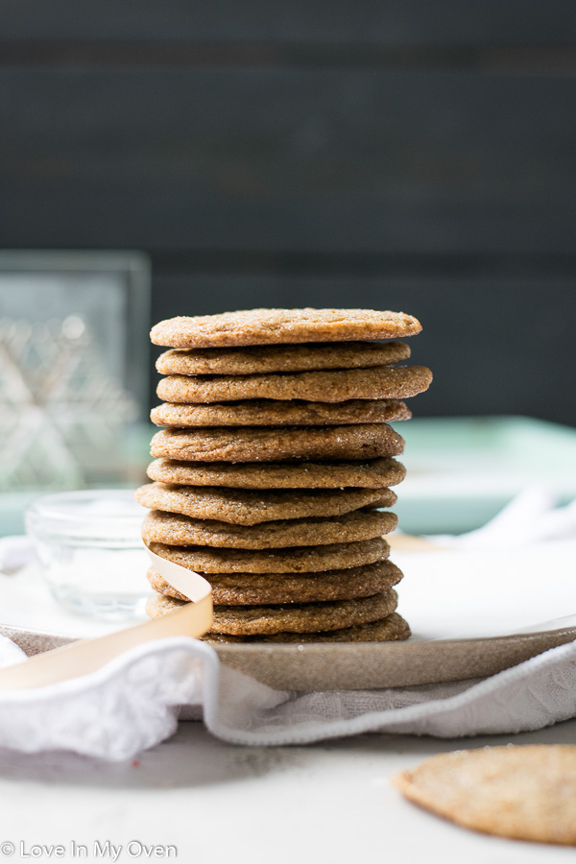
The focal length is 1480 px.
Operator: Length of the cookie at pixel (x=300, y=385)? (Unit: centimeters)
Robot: 7.5cm
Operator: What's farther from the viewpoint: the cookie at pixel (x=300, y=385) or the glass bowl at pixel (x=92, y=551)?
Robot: the glass bowl
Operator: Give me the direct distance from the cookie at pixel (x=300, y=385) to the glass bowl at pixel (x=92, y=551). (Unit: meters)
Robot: 0.114m
